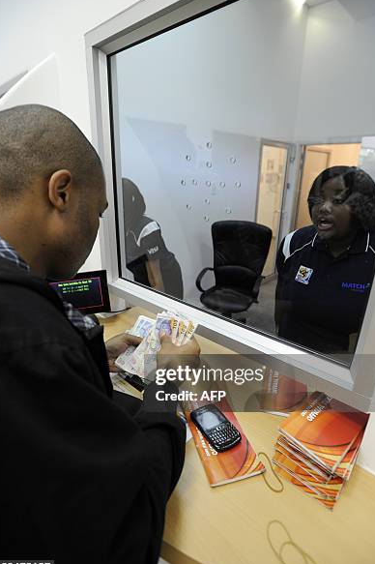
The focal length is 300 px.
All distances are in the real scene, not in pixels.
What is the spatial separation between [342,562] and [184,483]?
332mm

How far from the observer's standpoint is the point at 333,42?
7.46 feet

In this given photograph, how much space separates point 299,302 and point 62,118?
3.56 ft

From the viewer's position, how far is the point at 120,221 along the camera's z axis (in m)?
1.48

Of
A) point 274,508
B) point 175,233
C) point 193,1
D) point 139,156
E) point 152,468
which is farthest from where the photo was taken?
point 175,233

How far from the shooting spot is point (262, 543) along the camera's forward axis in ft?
1.85

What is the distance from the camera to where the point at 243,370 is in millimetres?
1042

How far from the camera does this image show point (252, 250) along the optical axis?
220 centimetres

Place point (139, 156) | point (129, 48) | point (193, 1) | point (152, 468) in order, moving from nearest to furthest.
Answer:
point (152, 468)
point (193, 1)
point (129, 48)
point (139, 156)

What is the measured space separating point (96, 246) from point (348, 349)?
1219 mm

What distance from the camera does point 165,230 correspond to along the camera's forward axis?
238 cm

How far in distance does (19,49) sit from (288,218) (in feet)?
6.89

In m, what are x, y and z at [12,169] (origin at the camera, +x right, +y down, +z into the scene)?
(-0.31, -0.20, 0.53)

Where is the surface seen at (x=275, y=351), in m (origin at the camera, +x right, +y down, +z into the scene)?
(0.28, 0.22, 0.92)

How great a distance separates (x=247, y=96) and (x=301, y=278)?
82.8 inches

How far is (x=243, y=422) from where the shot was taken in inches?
33.8

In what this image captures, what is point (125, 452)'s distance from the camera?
0.43m

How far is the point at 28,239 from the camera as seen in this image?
55 centimetres

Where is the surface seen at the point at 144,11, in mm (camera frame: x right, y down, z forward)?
(-137, -865, 955)

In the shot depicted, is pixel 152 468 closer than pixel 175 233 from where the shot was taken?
Yes

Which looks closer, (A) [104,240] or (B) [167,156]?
(A) [104,240]

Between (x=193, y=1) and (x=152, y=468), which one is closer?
(x=152, y=468)

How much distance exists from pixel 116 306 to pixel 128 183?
2.10 ft
